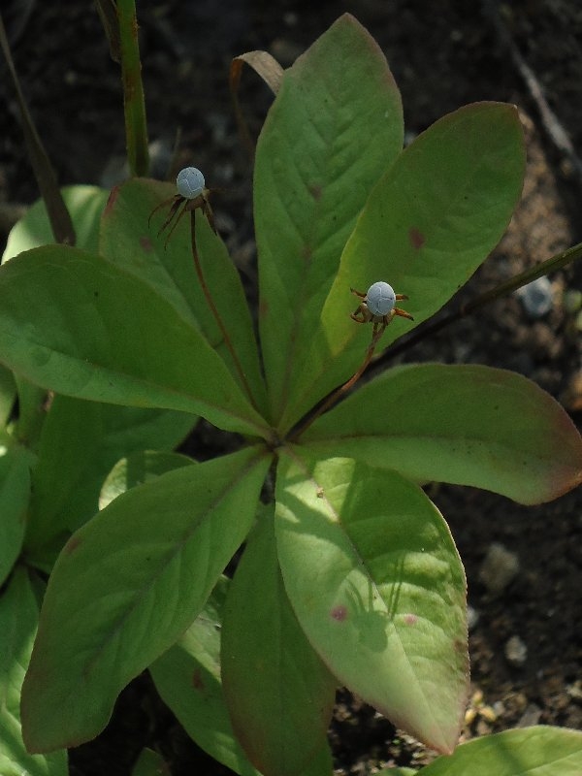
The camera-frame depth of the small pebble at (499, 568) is 7.4 inches.
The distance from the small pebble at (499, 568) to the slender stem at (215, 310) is 2.5 inches.
